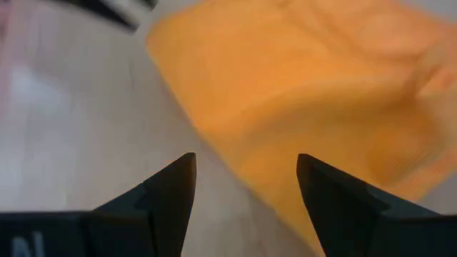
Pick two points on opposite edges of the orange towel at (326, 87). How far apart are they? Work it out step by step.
Physical size ≈ 19.0 cm
Endpoints: (218, 152), (439, 20)
Size in pixels = √((439 − 218)² + (152 − 20)²) = 257 px
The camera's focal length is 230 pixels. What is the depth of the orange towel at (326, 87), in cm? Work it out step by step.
Distance from the camera = focal length × physical size ÷ size in pixels = 230 × 19.0 ÷ 257 = 17.0 cm
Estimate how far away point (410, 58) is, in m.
0.162
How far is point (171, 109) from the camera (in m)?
0.198
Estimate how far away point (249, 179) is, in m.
0.160
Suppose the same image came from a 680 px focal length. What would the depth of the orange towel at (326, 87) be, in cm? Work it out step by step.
Distance from the camera = focal length × physical size ÷ size in pixels = 680 × 19.0 ÷ 257 = 50.3 cm
